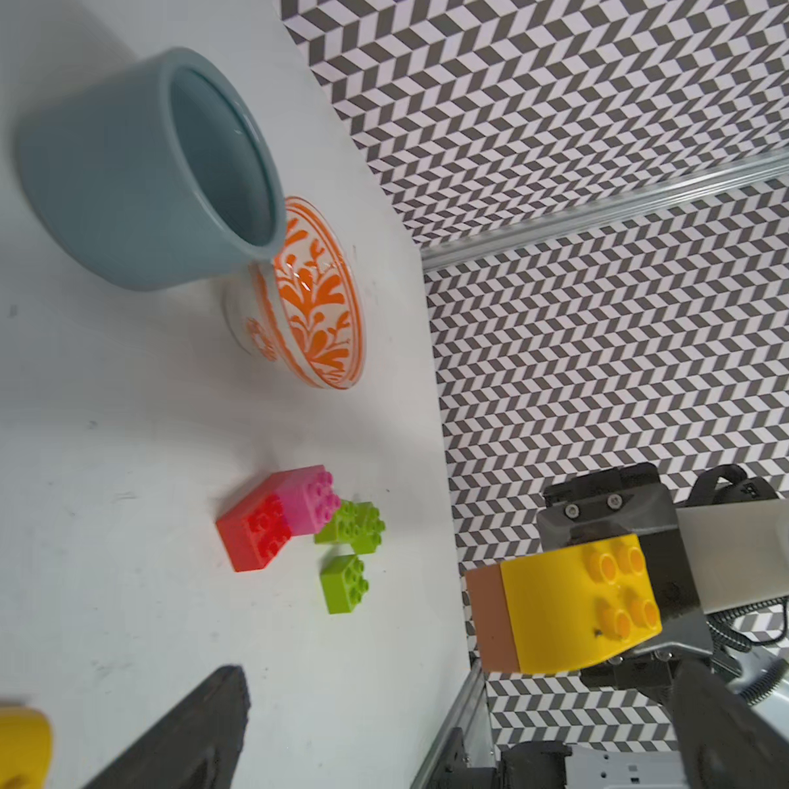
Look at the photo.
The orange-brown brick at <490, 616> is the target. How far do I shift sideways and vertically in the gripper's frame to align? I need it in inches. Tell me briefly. Move 0.7 in to the right and 1.2 in down.
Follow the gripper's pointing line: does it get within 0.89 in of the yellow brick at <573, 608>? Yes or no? No.
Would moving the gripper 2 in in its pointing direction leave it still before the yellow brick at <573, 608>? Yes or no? No.
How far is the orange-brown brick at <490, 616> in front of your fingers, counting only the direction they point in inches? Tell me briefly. Estimated 1.6 in.
